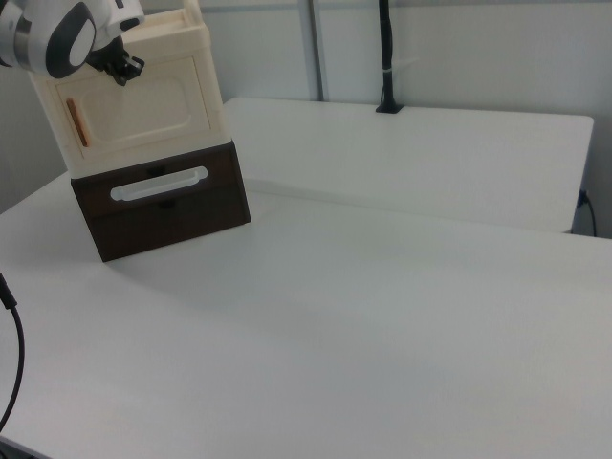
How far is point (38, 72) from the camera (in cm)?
83.1
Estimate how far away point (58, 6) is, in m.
0.80
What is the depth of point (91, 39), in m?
0.85
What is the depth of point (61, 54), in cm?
81.0
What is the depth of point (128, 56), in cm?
103.2
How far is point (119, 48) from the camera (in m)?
0.99
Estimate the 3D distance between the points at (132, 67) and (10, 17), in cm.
26.7
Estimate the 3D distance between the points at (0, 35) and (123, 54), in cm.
24.4
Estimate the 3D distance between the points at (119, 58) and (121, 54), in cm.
1.2
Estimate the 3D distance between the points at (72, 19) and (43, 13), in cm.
3.7
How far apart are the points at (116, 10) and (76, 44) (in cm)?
13.7
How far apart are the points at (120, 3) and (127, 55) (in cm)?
11.2
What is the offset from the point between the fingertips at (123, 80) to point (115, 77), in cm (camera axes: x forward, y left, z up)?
-3.3, 0.6, -0.3
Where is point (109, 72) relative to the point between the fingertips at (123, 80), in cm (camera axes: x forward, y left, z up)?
-5.5, 1.0, 0.2
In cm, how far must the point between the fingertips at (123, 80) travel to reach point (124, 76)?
6.2
